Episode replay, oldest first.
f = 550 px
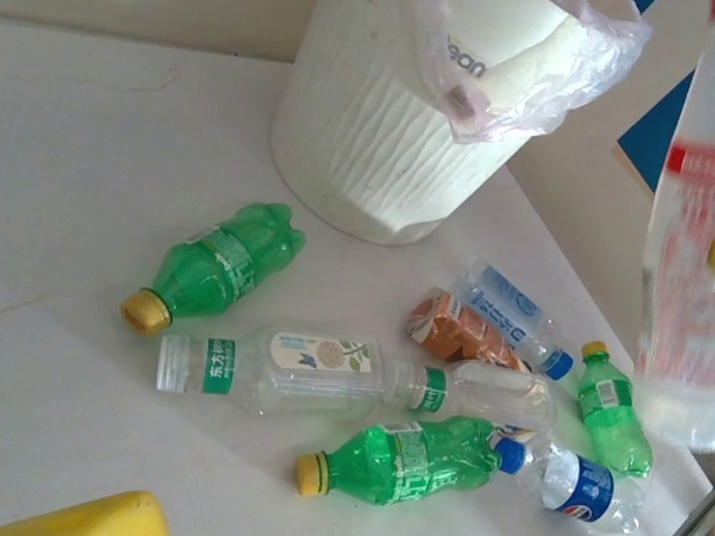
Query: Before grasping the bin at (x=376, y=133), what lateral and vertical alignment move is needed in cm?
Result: left by 5.2 / up by 0.7
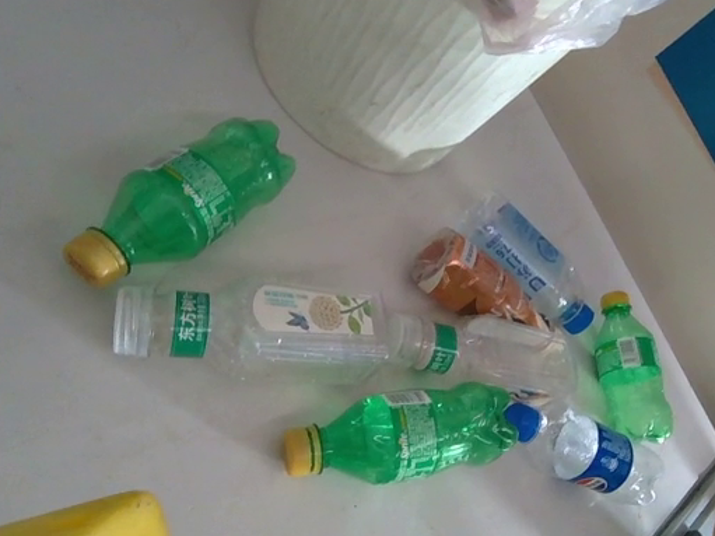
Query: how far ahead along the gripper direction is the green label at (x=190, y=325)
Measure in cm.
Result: 21.1
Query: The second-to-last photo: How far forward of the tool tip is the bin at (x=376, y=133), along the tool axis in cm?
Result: 42.7
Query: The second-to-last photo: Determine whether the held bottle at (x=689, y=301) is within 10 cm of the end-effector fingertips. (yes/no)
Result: no
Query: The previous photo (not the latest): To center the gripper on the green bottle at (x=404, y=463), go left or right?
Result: left
